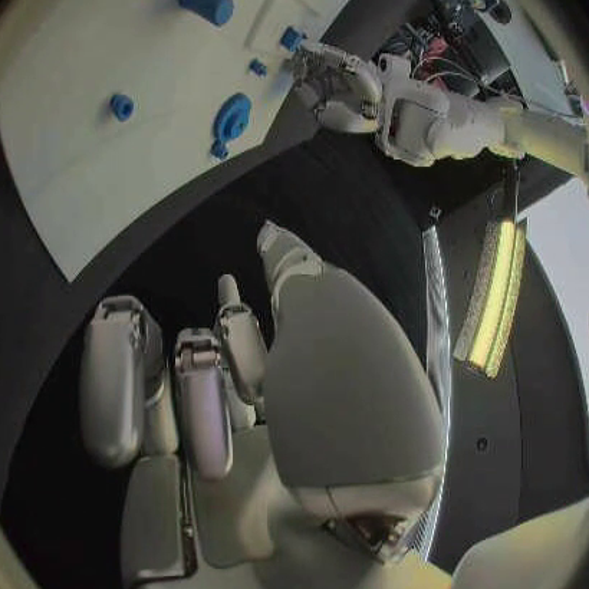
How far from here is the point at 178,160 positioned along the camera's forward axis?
0.192m

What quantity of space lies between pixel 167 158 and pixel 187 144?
3.0cm

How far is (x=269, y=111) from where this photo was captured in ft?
0.952

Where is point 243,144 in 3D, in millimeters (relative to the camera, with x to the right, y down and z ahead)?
(-90, -222, 309)

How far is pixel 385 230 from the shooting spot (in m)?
1.477

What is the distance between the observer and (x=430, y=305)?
1531 mm

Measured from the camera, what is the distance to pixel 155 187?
0.185 metres

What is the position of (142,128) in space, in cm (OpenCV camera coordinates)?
(-13.0, -12.0, 11.4)

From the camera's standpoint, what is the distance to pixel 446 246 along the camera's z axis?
1.742 metres

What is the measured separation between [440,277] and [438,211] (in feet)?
3.073

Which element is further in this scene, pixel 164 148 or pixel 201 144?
pixel 201 144

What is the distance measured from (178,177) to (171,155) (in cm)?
4.3

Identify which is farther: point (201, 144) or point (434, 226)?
point (434, 226)

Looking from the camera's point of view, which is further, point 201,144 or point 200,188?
point 200,188

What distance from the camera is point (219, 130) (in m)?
0.204

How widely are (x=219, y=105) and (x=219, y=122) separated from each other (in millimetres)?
18

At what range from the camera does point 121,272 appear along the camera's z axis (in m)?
0.219

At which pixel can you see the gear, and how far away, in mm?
(232, 118), 204 mm
